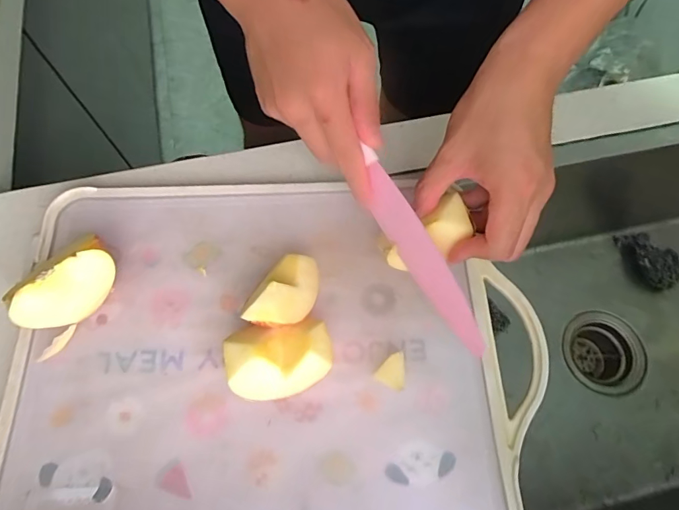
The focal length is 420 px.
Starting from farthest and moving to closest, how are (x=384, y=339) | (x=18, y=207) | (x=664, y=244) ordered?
(x=664, y=244)
(x=18, y=207)
(x=384, y=339)

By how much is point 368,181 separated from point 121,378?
0.799ft

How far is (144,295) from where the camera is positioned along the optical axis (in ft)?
1.136

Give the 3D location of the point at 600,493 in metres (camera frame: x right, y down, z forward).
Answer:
(0.307, 0.281, 0.494)

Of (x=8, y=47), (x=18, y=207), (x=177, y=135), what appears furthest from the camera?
(x=177, y=135)

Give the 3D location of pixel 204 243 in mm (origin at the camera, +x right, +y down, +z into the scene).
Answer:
(-117, -10, 364)

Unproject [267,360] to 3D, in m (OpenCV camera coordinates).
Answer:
(-0.051, 0.074, 0.295)

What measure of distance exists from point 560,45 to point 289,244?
24.4cm

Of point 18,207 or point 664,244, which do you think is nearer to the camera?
point 18,207

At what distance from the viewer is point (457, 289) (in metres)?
0.293

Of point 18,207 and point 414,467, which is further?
point 18,207

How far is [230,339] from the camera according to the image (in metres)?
0.307

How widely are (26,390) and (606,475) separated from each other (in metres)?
0.608

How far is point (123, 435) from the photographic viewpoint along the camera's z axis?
1.014ft

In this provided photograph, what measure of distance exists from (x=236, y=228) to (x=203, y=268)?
0.044 meters

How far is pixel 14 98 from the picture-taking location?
49.9 centimetres

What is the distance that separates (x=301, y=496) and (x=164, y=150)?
1.347 meters

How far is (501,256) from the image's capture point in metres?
0.294

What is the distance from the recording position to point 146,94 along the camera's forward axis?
1.296m

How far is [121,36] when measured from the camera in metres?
1.277

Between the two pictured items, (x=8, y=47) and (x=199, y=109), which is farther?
(x=199, y=109)

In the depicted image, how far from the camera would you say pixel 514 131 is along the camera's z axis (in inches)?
10.61

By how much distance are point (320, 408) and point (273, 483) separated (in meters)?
0.060
